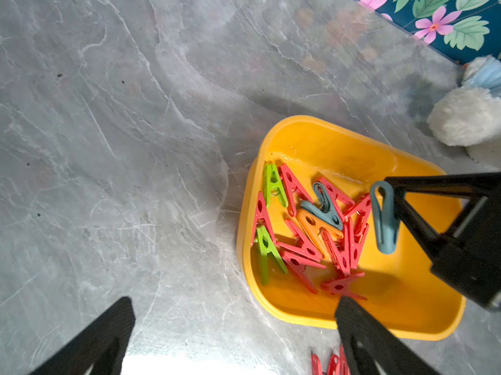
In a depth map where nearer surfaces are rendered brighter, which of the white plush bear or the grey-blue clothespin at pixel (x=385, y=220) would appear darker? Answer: The white plush bear
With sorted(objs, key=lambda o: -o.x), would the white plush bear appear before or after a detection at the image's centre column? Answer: Before
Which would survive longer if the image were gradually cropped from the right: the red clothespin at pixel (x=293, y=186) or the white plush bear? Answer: The red clothespin
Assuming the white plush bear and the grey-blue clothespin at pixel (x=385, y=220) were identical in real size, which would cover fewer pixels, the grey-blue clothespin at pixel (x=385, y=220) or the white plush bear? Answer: The white plush bear
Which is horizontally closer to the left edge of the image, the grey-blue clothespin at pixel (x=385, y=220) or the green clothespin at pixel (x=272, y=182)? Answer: The green clothespin
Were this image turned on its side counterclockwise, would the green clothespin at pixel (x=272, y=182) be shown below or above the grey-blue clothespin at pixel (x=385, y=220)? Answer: Below
